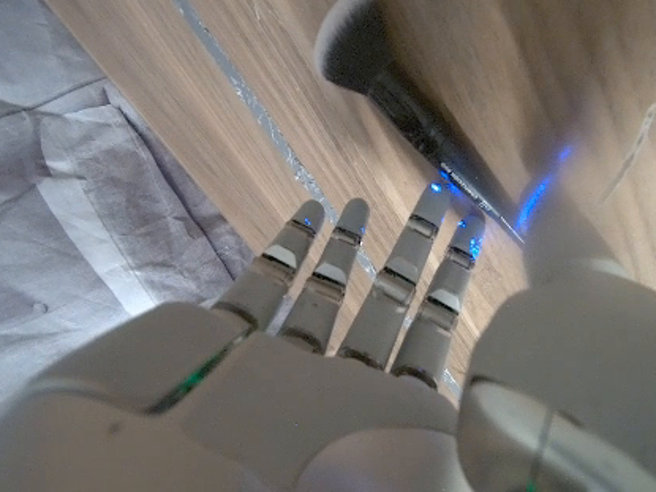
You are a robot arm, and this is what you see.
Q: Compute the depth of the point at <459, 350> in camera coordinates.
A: 27.3cm
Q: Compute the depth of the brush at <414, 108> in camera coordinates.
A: 14.8cm
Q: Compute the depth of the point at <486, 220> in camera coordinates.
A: 16.7cm
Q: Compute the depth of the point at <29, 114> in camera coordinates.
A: 42.4cm
